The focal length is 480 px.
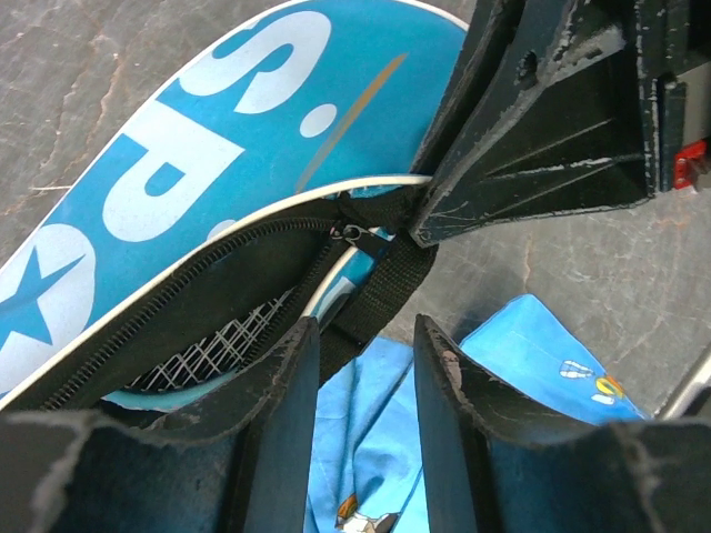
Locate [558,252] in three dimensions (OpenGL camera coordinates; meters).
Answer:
(0.149, 0.010, -0.346)

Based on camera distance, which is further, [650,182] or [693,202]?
[693,202]

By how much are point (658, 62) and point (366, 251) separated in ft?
0.325

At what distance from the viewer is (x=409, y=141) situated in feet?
0.660

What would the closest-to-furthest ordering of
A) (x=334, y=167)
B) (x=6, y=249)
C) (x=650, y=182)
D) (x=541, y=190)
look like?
(x=650, y=182) → (x=541, y=190) → (x=334, y=167) → (x=6, y=249)

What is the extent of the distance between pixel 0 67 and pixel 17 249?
119 mm

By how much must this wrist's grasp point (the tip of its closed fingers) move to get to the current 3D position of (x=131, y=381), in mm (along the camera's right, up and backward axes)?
(-74, -17, -4)

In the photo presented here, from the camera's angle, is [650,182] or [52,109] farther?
[52,109]

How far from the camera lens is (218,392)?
9.0 cm

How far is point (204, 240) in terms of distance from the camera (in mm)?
221

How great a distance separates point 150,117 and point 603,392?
0.337 m

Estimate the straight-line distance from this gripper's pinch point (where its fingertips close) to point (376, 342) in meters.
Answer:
0.158

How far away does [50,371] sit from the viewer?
0.454 ft

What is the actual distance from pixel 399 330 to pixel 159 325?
0.661 ft

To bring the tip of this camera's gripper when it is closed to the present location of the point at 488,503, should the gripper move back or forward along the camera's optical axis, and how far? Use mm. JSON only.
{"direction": "back", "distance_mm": 92}

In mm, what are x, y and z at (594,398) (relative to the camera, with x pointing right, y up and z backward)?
(164, -90, -321)

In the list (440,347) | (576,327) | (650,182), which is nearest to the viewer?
(440,347)

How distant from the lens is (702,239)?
1.191ft

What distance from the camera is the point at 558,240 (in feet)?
1.139

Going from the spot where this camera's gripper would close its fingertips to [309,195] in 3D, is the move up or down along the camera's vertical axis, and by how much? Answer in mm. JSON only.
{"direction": "up", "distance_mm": 41}

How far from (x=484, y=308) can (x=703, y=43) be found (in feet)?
0.787

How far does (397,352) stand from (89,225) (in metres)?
0.192

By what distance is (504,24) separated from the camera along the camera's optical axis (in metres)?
0.131

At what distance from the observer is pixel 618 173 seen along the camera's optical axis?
0.148 meters

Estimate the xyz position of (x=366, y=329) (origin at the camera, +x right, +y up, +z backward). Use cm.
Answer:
(0.4, -2.3, -17.8)

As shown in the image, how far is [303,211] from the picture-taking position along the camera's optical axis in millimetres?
152

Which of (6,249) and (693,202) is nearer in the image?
(6,249)
